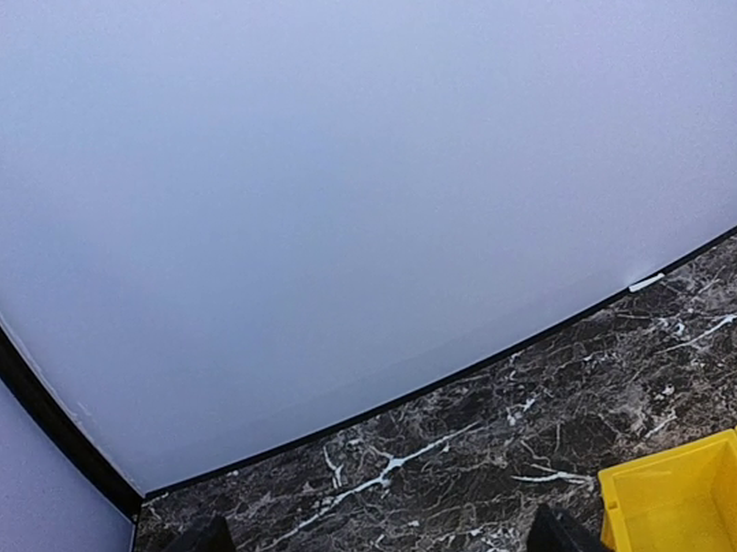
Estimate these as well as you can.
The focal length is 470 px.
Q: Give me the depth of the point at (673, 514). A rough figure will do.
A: 30 centimetres
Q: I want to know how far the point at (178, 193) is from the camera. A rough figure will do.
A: 45 centimetres
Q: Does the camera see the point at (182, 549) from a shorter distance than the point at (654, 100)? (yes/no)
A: yes
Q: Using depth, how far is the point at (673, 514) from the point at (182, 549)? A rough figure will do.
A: 40 centimetres
